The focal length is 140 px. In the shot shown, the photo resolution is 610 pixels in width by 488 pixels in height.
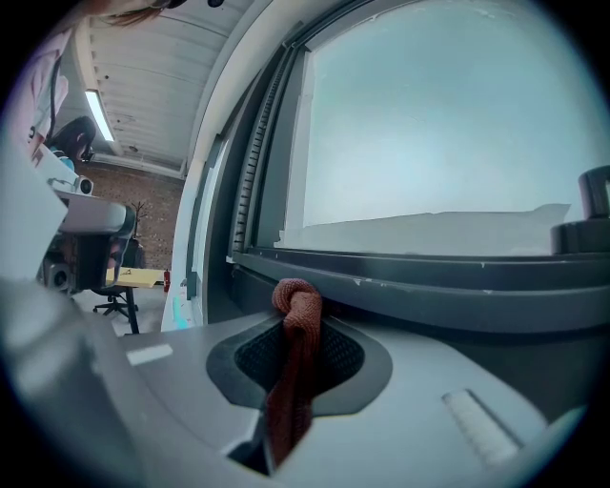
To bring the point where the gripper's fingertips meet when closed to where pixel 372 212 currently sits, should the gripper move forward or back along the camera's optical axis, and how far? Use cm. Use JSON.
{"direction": "forward", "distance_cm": 4.4}

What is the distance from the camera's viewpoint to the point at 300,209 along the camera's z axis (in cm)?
23.8

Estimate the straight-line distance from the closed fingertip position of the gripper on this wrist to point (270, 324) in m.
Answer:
0.034

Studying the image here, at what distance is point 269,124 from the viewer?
244 millimetres

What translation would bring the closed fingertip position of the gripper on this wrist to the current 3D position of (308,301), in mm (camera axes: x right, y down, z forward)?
(9, -10, -12)

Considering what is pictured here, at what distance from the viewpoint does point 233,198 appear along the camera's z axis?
0.237m

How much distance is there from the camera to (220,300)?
0.223 m

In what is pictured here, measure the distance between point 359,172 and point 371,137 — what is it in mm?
52

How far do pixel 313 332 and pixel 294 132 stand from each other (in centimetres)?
35.6

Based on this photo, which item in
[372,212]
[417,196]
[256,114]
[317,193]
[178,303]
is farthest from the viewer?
[178,303]

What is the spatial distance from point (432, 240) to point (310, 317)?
0.122 metres

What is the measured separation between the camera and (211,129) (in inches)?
59.39

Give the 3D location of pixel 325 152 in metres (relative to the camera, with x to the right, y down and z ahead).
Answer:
(0.034, -0.142, 0.213)

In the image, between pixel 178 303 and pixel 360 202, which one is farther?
pixel 178 303

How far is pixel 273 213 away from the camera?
0.810ft

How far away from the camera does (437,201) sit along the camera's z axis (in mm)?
103

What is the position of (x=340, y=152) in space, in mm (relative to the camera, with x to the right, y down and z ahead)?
(53, -127, 191)

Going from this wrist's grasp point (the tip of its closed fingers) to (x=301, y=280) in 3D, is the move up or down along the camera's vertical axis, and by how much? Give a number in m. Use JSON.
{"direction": "up", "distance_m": 0.022}

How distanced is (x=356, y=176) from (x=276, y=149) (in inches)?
6.84

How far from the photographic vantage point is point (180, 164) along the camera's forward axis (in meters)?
2.611

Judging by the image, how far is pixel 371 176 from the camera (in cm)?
15.5

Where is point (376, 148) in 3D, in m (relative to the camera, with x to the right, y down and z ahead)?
(0.089, -0.113, 0.152)

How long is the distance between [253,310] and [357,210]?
0.189 metres

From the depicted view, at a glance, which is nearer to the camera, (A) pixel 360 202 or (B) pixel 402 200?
(B) pixel 402 200

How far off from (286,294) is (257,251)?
0.116 meters

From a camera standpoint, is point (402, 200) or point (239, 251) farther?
point (239, 251)

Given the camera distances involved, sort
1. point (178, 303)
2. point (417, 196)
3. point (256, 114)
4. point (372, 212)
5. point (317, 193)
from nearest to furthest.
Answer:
point (417, 196)
point (372, 212)
point (317, 193)
point (256, 114)
point (178, 303)
